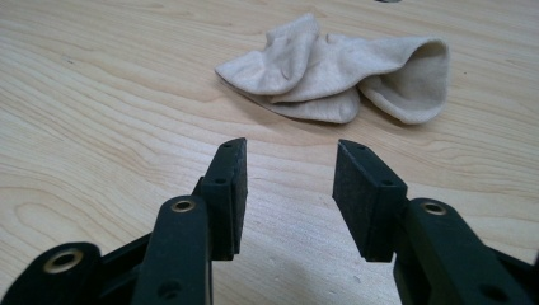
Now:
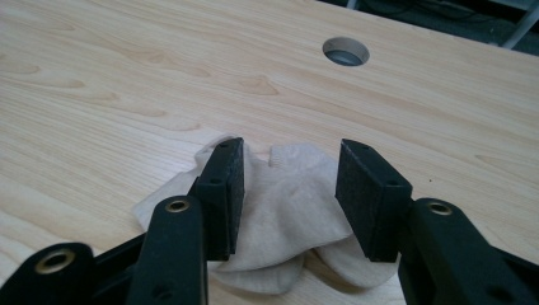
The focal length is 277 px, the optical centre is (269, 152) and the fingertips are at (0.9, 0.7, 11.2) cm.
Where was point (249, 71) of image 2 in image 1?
[299, 2]
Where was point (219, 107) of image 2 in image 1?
[276, 22]
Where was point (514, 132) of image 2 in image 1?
out of view
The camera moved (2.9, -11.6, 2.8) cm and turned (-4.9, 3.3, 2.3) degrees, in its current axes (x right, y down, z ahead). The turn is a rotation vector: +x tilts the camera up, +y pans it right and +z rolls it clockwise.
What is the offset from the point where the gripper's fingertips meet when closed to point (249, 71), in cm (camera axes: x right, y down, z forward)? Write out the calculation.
In image 1: (299, 2)
Lens distortion: small
Without the rotation = (299, 2) rotated by (4.9, -3.3, -2.3) degrees = (277, -30)
Disparity in y = -30 − 71 = -101 px
Pixels from centre = -30 − 152 = -182 px
Depth = (focal length × move down − pixels from centre × move ahead) / disparity = (277 × (-11.6) − (-182) × 2.8) / (-101) = (-3213.2 − (-509.6)) / (-101) = -2703.6 / (-101) = 26.8 cm
Right of the camera = (x − centre x) × depth / focal length = (249 − 269) × 26.8 / 277 = -1.9 cm
Down from the camera = (y − centre y) × depth / focal length = (71 − 152) × 26.8 / 277 = -7.8 cm
From the fingertips = (right, down, depth) − fingertips = (-1.9, -7.8, 26.8) − (0.9, 0.7, 11.2) = (-2.8, -8.5, 15.6) cm
Between the fingers? no
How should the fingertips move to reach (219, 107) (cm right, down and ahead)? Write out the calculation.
In image 1: (276, 22)
Lens distortion: small
Without the rotation = (276, 22) rotated by (4.9, -3.3, -2.3) degrees = (254, -8)
Disparity in y = -8 − 107 = -115 px
Pixels from centre = -8 − 152 = -160 px
Depth = (focal length × move down − pixels from centre × move ahead) / disparity = (277 × (-11.6) − (-160) × 2.8) / (-115) = (-3213.2 − (-448)) / (-115) = -2765.2 / (-115) = 24.0 cm
Right of the camera = (x − centre x) × depth / focal length = (219 − 269) × 24.0 / 277 = -4.3 cm
Down from the camera = (y − centre y) × depth / focal length = (107 − 152) × 24.0 / 277 = -3.9 cm
From the fingertips = (right, down, depth) − fingertips = (-4.3, -3.9, 24.0) − (0.9, 0.7, 11.2) = (-5.2, -4.6, 12.8) cm
Between the fingers? no
